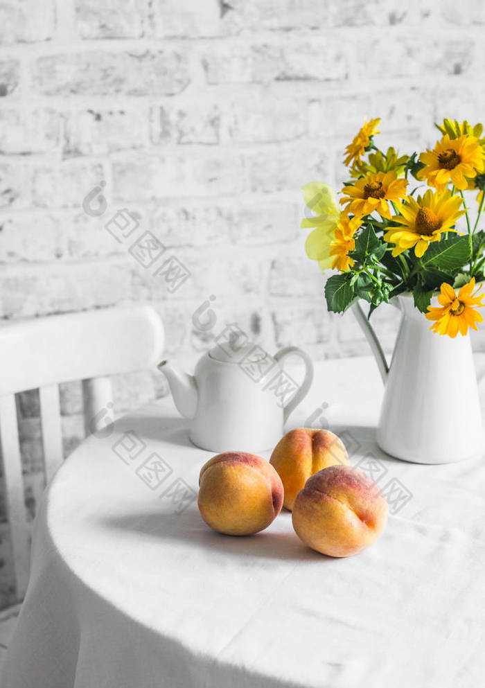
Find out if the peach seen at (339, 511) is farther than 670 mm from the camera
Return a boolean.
True
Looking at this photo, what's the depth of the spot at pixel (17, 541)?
Around 149.8 cm
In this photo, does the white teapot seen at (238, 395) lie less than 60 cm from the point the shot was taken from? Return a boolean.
False
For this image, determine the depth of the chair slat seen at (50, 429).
Around 150.1 cm
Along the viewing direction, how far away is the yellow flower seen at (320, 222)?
Around 122.3 cm
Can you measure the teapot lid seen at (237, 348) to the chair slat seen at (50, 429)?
Around 34.3 cm
